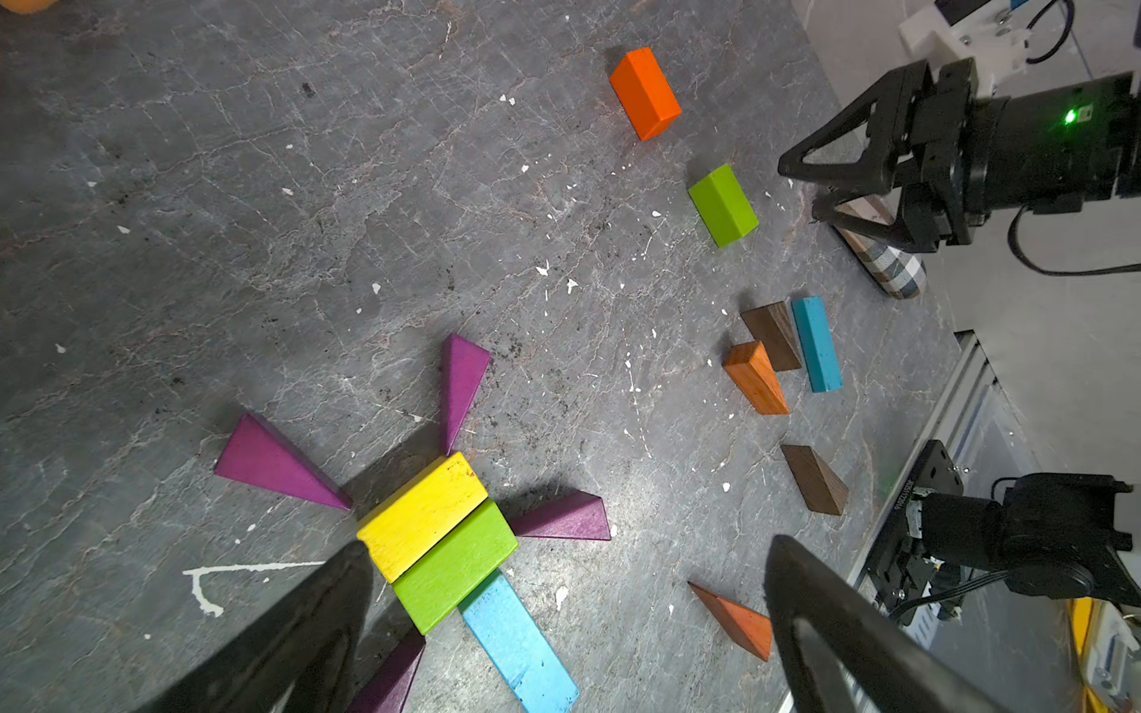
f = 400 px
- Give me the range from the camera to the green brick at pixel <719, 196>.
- 34.6cm
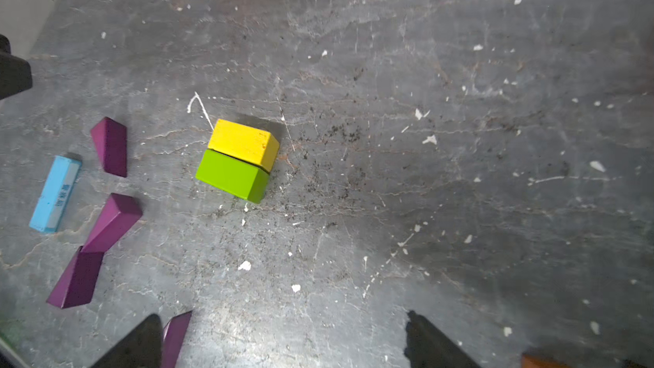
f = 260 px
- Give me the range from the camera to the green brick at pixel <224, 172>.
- 24.1cm
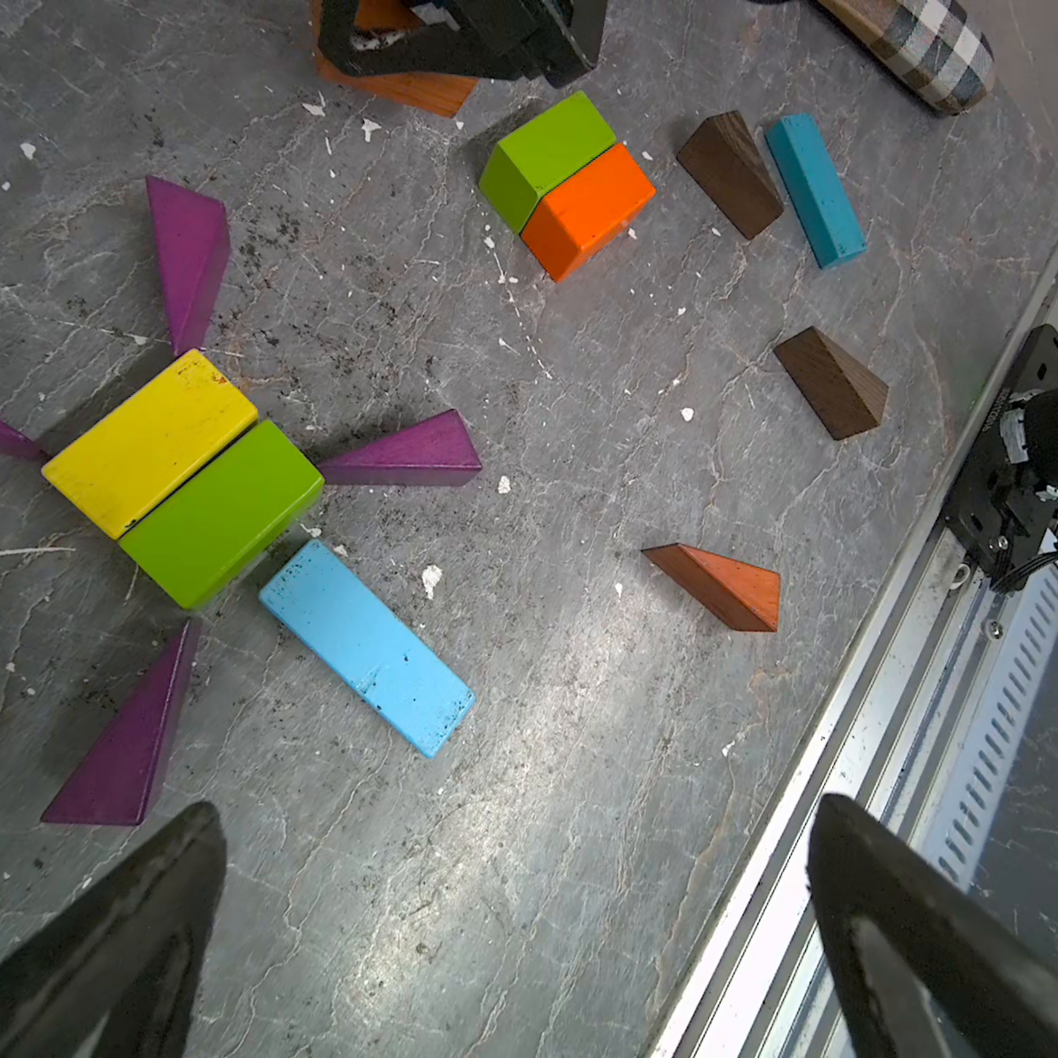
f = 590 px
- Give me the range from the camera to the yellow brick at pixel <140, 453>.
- 19.1cm
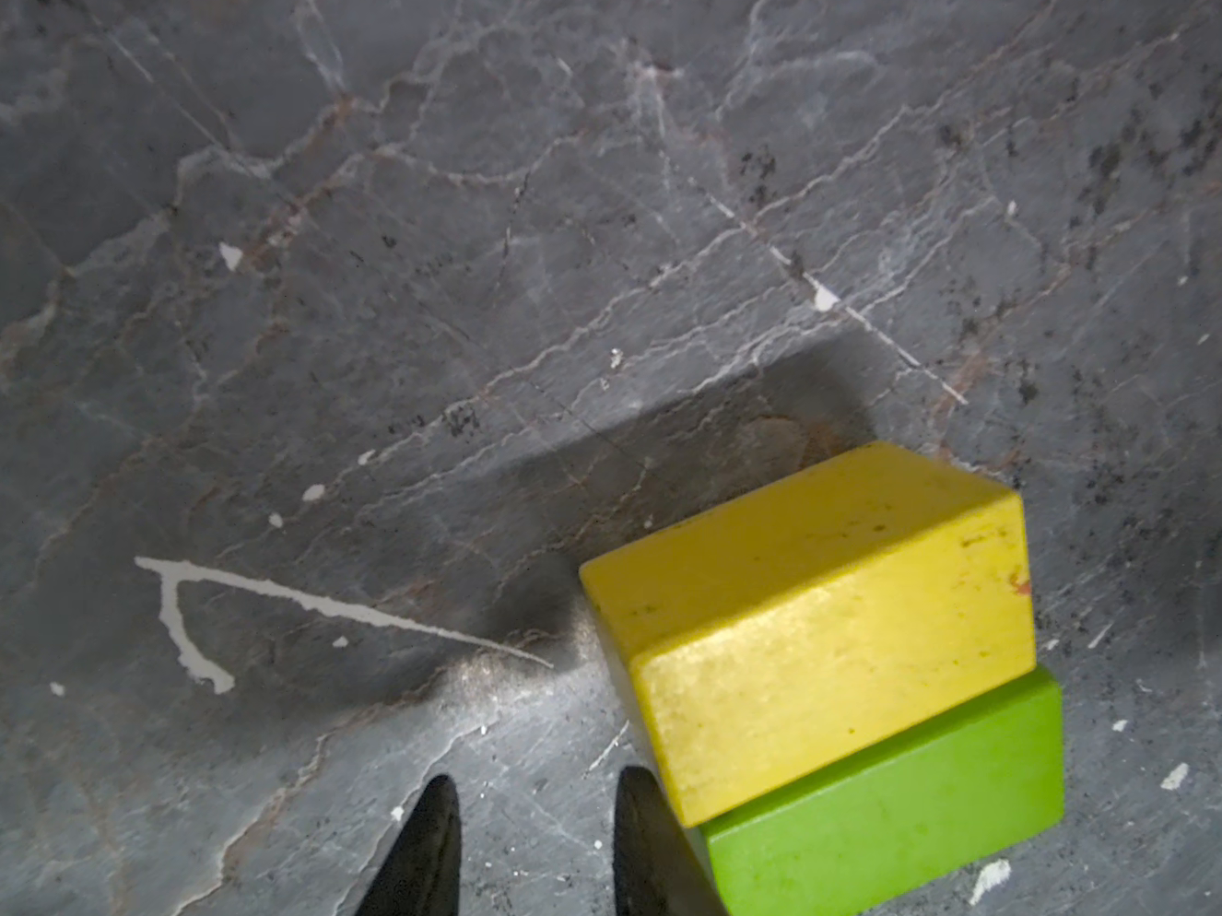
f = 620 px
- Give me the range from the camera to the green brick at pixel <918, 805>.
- 9.4cm
